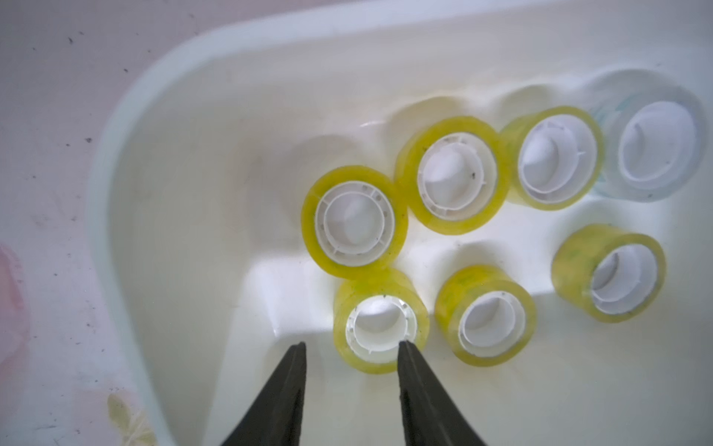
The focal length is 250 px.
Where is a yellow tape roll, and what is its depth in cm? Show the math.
Pixel: (588, 267)
Opposite edges: (596, 318), (619, 229)
Apparent size = √((619 - 596)² + (318 - 229)²) = 92 px
Actual size ≈ 4.4 cm
Depth = focal length · actual size / apparent size = 250 · 4.4 / 92 = 12.0 cm
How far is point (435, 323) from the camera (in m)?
0.146
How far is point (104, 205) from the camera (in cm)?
12.3
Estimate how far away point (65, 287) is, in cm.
13.1
